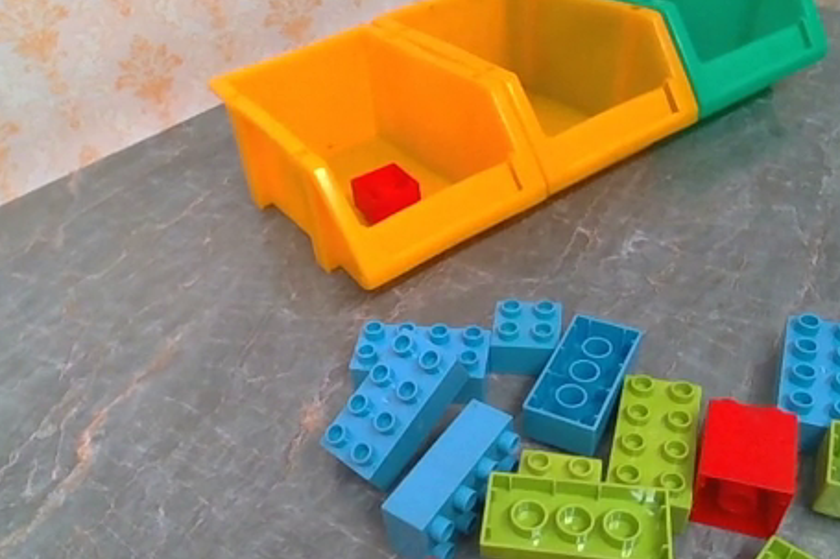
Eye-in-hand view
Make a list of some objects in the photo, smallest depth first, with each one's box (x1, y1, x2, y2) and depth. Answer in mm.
- red toy brick: [690, 398, 799, 539], 265 mm
- green toy brick: [607, 375, 702, 533], 293 mm
- blue toy brick: [321, 338, 469, 491], 302 mm
- blue toy brick: [522, 315, 642, 456], 315 mm
- blue toy brick: [489, 299, 563, 376], 340 mm
- blue toy brick: [349, 321, 489, 404], 351 mm
- red toy brick: [351, 162, 421, 225], 430 mm
- orange plastic bin: [212, 26, 548, 288], 483 mm

